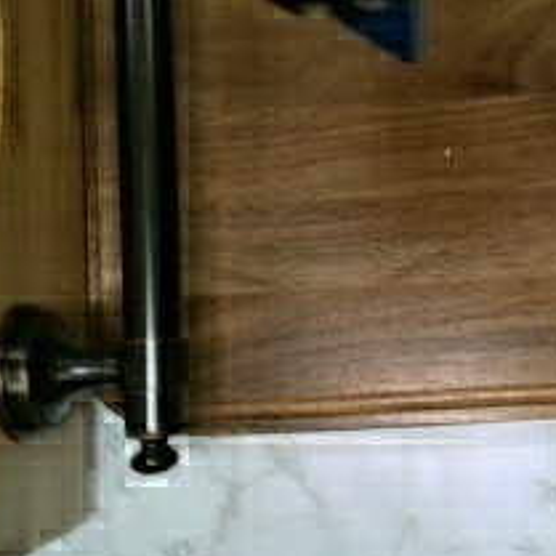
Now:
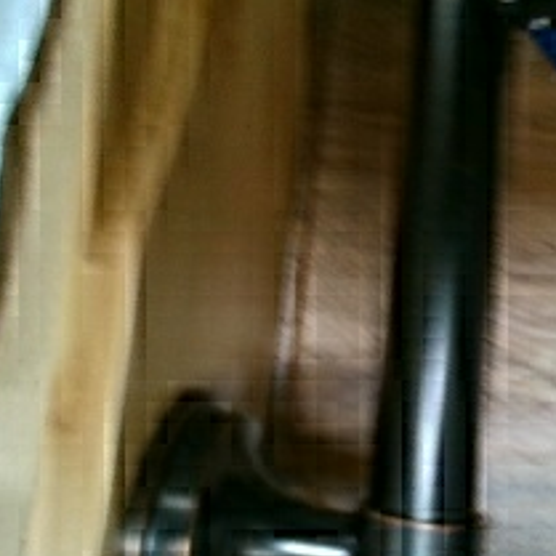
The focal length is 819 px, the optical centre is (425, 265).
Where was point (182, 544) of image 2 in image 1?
[22, 372]
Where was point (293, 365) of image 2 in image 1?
[99, 300]
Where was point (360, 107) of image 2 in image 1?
[117, 142]
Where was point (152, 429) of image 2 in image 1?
[1, 320]
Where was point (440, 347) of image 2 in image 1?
[150, 257]
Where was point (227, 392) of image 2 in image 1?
[51, 310]
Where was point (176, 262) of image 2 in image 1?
[3, 235]
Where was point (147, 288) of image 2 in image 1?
out of view
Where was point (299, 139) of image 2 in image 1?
[79, 167]
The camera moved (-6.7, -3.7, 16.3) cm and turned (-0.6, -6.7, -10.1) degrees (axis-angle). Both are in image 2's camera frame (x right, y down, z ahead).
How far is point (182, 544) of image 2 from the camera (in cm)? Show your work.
Match in image 1: (22, 372)
Lens distortion: small
With the camera's turn undone = (22, 372) rotated by (0.6, 6.7, 10.1) degrees = (124, 298)
Shift in y = 298 - 544 = -246 px
Pixels from centre = 298 - 265 = 33 px
Depth = (focal length · move down - pixels from centre · move ahead) / shift = (819 · (-3.7) - 33 · 16.3) / (-246) = (-3030.3 - 537.9) / (-246) = -3568.2 / (-246) = 14.5 cm
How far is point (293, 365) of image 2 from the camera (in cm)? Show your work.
Match in image 1: (99, 300)
Lens distortion: small
With the camera's turn undone = (99, 300) rotated by (0.6, 6.7, 10.1) degrees = (205, 243)
Shift in y = 243 - 365 = -122 px
Pixels from centre = 243 - 265 = -22 px
Depth = (focal length · move down - pixels from centre · move ahead) / shift = (819 · (-3.7) - (-22) · 16.3) / (-122) = (-3030.3 - (-358.6)) / (-122) = -2671.7 / (-122) = 21.9 cm
